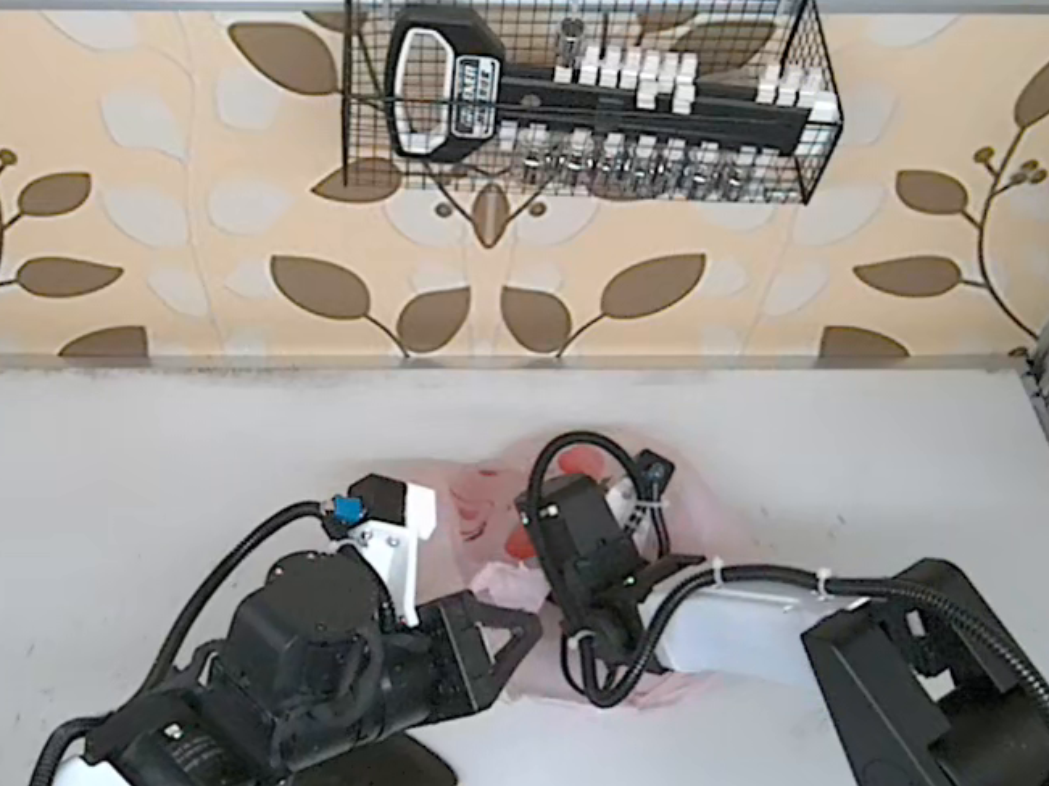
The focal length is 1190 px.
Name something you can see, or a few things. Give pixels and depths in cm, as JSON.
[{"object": "black tool set in basket", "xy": [453, 92], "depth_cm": 86.0}]
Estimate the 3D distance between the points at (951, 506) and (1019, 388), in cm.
18.9
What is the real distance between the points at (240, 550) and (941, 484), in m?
0.726
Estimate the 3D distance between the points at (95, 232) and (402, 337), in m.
0.325
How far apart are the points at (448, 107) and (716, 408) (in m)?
0.479
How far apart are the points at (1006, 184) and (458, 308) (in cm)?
52.6
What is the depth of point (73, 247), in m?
1.151
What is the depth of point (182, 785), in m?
0.555
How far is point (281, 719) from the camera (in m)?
0.567
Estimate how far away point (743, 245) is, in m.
1.155
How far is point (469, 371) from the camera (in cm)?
125.5
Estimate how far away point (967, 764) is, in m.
0.565
